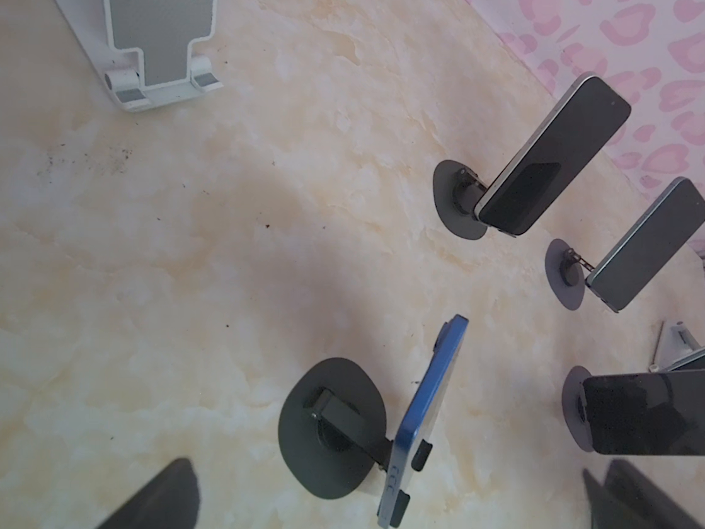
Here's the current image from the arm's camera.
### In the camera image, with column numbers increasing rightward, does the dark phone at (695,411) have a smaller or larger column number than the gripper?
Larger

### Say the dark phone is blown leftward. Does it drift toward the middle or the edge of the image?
The middle

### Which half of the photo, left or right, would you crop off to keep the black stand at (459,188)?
Left

